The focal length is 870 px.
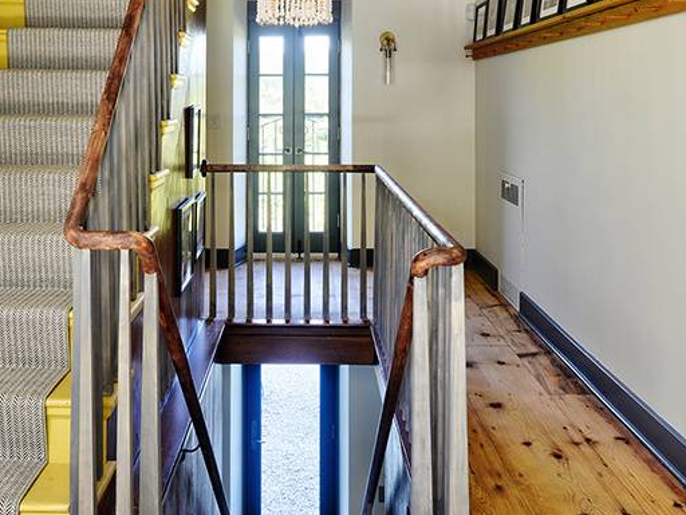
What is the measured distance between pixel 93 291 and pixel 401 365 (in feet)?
3.18

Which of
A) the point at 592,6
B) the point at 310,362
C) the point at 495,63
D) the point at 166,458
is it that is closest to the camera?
the point at 166,458

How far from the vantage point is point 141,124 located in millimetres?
3121

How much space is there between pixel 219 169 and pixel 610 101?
208cm

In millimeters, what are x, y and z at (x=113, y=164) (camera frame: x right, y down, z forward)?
(-692, -280, 2560)

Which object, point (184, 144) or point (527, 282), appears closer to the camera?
point (184, 144)

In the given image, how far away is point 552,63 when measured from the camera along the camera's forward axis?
15.4ft

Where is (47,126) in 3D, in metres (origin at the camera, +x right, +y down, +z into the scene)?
(-1.24, -0.55, 3.56)

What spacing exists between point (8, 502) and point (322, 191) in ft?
17.2

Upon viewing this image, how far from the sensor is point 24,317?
109 inches

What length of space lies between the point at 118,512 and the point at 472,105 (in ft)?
17.4

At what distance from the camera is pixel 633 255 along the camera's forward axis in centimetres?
365

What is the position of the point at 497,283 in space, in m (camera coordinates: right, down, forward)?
(1.09, 0.18, 6.25)

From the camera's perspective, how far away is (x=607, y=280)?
13.0ft

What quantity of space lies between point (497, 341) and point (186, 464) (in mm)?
2002

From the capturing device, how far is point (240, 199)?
23.2ft

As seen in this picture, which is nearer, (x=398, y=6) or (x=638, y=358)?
(x=638, y=358)

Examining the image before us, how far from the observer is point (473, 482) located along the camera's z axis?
3122 mm

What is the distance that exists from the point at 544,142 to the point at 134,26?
2.76m

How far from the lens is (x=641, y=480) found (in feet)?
10.4

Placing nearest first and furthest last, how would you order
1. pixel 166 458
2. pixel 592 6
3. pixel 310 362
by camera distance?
1. pixel 166 458
2. pixel 592 6
3. pixel 310 362

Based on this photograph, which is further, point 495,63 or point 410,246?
point 495,63

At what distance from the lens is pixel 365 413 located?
19.1 ft
